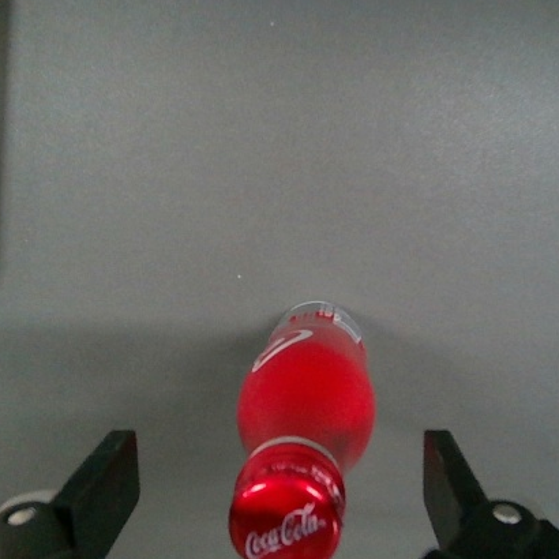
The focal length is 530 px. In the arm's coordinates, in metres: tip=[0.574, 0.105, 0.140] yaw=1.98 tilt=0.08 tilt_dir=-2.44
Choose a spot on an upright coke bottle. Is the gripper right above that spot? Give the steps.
Upright coke bottle: at (304, 405)
Where the gripper would land: (274, 443)
Gap right in the picture ~ 0.009 m
Gap up in the picture ~ 0.006 m
Picture right, in the arm's axes = (cos(yaw), sin(yaw)) = (cos(1.98), sin(1.98)) = (-0.398, 0.917)
Picture up, in the arm's axes = (-sin(yaw), cos(yaw)) = (-0.917, -0.398)
Move = gap right * picture right + gap up * picture up = 0.009 * (-0.398, 0.917) + 0.006 * (-0.917, -0.398) = (-0.009, 0.006) m
Goal = tip + move = (0.574, 0.105) + (-0.009, 0.006) = (0.565, 0.111) m
Length of the move = sqrt((-0.009)**2 + 0.006**2) = 0.011 m
Lined up (within 0.02 m)? 0.011 < 0.02, so yes
